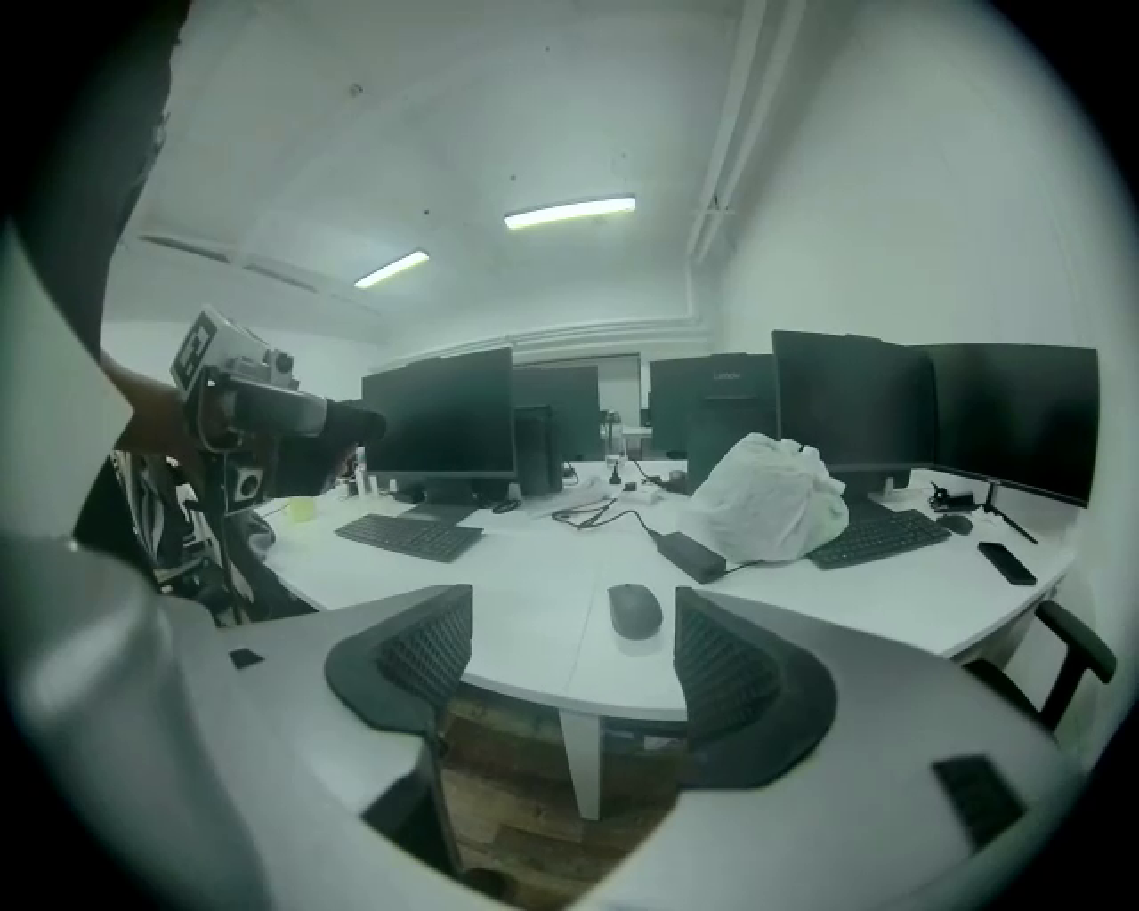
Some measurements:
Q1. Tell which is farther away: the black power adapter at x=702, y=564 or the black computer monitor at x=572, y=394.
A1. the black computer monitor

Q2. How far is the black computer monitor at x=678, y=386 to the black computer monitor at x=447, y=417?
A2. 73.8 cm

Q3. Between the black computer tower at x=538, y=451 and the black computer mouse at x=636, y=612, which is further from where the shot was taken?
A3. the black computer tower

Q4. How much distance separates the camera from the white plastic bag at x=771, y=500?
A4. 36.1 cm

